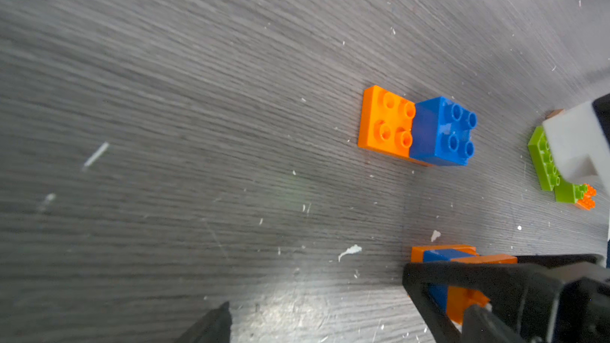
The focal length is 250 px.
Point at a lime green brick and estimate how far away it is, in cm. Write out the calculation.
Position in the image: (550, 179)
Edge pixels: (533, 133), (553, 189)
Size in pixels = sqrt((553 - 533)^2 + (189 - 133)^2) = 59 px
Real size: about 6.8 cm
Distance = focal length * real size / size in pixels = 250 * 6.8 / 59 = 28.8 cm
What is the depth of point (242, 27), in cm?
10.8
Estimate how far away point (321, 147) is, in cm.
13.1
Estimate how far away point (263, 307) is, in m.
0.116
